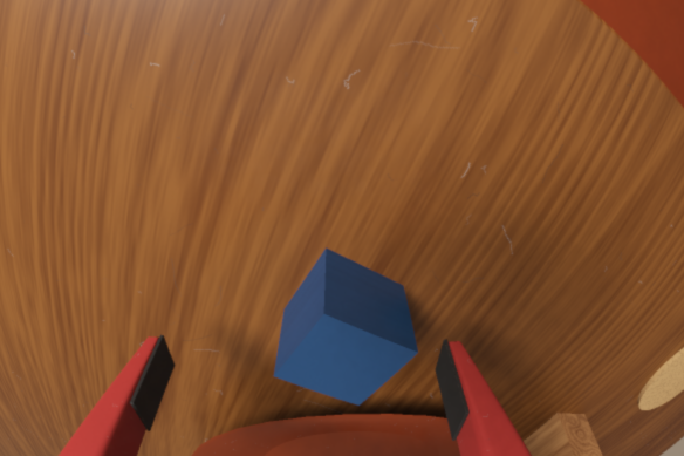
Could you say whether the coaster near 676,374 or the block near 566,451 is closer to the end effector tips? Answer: The block
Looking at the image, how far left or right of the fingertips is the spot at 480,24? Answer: Right: 5.7 centimetres
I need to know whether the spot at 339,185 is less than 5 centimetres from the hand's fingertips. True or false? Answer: False
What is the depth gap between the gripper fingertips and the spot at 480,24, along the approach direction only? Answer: 2.9 centimetres
